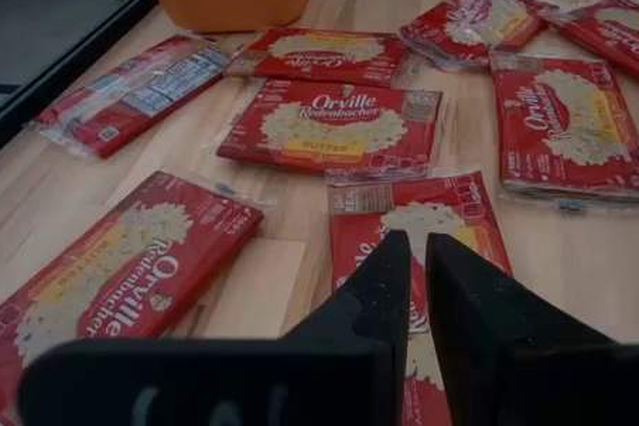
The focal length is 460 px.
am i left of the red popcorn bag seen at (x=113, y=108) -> No.
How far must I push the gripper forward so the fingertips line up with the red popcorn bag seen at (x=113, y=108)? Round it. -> Approx. 30 cm.
